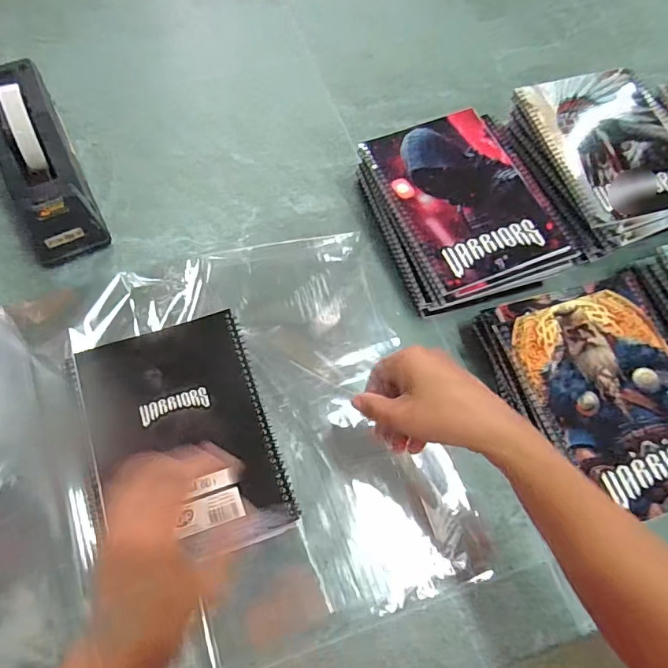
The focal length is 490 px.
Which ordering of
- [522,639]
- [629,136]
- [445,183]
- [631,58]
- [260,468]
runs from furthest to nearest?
[631,58]
[629,136]
[445,183]
[522,639]
[260,468]

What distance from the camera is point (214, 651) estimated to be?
410 mm

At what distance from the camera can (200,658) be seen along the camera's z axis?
405 millimetres

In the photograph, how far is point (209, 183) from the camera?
22.71 inches

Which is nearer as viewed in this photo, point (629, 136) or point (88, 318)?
point (88, 318)

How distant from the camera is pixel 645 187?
58.6 cm

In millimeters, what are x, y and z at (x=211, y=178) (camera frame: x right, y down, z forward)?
(-153, -189, 579)

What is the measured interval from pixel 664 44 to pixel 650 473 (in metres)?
0.651

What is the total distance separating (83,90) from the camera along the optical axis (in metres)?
0.606

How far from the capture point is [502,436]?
321 millimetres

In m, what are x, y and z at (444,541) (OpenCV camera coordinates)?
(0.099, 0.194, 0.471)

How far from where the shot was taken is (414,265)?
1.712 feet

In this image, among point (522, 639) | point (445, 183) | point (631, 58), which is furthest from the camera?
point (631, 58)

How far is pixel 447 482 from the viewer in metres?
0.489

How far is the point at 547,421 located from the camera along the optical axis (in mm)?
465

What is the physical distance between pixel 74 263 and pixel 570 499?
19.99 inches

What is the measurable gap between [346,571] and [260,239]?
0.357 m

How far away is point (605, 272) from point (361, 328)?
0.296 metres

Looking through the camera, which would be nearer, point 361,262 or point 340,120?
point 361,262

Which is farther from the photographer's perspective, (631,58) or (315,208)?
(631,58)

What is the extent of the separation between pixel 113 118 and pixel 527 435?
0.594 meters

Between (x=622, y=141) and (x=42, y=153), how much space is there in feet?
2.089

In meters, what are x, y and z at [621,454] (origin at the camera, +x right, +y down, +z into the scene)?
(0.244, 0.105, 0.458)
